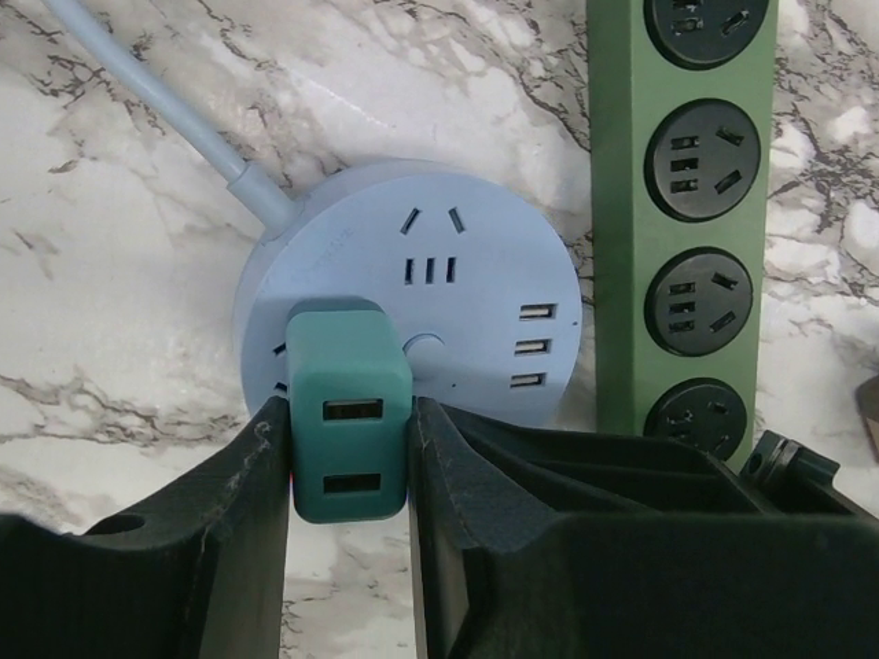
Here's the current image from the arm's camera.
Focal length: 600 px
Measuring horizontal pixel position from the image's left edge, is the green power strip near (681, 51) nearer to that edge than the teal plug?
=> No.
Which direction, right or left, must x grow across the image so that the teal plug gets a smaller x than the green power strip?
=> Right.
